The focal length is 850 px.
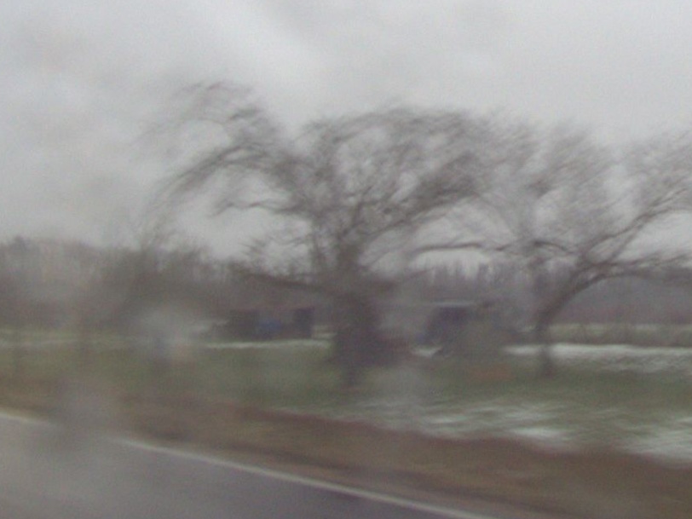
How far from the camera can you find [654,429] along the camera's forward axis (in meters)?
15.4

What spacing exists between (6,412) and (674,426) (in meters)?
11.7

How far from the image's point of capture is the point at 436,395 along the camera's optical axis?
2267 cm

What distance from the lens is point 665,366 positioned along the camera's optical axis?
34978 millimetres

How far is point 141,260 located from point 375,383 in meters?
55.4

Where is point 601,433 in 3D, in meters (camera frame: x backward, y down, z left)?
(-14.82, 3.05, -4.63)

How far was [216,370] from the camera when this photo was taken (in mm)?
34300

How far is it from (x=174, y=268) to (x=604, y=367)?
161 ft

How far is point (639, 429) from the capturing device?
51.4ft

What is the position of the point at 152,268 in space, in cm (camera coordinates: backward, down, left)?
(-7727, 81, 1657)

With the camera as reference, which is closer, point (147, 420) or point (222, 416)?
point (147, 420)

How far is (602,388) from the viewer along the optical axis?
25047 mm

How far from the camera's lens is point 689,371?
3249cm

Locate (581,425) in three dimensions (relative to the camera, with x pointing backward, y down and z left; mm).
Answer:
(-15886, 3118, -4556)

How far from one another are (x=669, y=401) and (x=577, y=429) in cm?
745

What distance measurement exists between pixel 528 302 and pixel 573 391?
6465 millimetres

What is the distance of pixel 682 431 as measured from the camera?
50.1 ft

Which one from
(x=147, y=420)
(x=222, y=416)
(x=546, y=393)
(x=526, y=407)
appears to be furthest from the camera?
(x=546, y=393)

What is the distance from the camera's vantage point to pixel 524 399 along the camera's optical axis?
21.7 m

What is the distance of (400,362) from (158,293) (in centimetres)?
4794

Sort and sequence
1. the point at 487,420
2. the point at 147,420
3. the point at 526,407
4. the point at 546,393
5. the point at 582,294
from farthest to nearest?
the point at 582,294
the point at 546,393
the point at 526,407
the point at 487,420
the point at 147,420

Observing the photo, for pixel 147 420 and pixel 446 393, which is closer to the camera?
pixel 147 420

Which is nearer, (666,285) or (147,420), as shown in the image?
(147,420)
